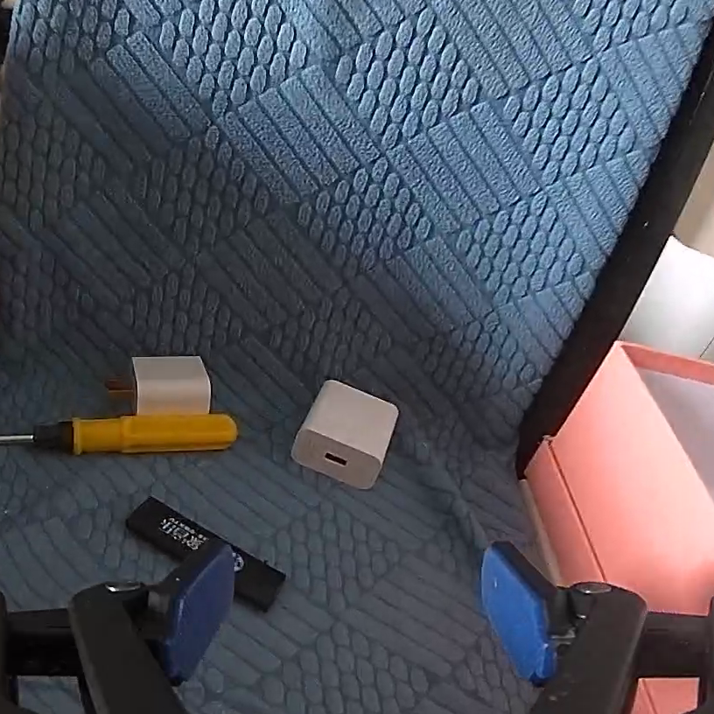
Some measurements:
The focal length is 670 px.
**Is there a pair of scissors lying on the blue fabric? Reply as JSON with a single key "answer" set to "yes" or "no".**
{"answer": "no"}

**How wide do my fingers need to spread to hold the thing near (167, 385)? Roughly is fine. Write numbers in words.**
four centimetres

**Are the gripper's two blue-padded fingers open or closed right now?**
Open

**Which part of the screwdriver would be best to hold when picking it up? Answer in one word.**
Handle

